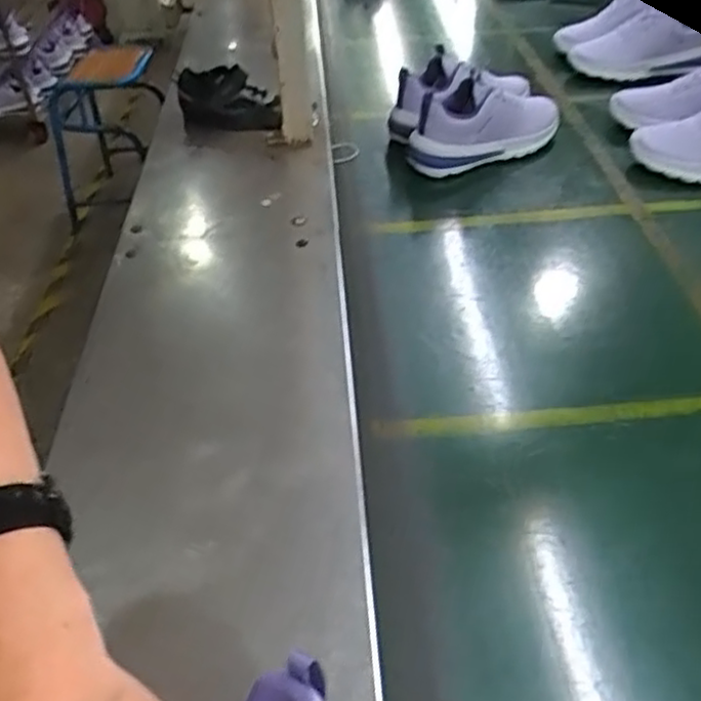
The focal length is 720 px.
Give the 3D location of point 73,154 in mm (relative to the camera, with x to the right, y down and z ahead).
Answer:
(-803, -568, 2093)

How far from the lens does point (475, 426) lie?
66.4 cm

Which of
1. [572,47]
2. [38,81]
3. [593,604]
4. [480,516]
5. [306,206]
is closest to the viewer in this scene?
[593,604]

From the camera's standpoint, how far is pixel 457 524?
58.7cm

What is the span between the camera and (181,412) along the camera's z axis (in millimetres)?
725

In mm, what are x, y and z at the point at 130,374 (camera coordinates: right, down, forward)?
(-233, 25, 765)

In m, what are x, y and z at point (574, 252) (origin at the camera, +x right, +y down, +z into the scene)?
(0.280, -0.122, 0.903)

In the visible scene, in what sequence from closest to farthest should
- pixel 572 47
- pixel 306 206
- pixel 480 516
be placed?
pixel 480 516
pixel 306 206
pixel 572 47

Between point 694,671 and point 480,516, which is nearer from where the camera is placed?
point 694,671

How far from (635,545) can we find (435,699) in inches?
7.84

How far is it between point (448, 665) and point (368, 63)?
1018 millimetres

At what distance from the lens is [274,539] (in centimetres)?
53.6

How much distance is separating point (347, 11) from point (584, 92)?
0.430 meters

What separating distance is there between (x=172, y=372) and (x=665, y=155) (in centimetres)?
74.9

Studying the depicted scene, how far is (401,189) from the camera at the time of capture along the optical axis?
990 millimetres

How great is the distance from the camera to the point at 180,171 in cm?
97.8

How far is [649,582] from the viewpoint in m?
0.539

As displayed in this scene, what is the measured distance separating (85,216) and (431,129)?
1383mm

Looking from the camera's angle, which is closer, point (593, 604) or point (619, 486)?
point (593, 604)

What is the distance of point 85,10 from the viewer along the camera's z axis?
2.405 metres

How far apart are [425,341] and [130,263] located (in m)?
0.367

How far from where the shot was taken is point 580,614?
0.527m
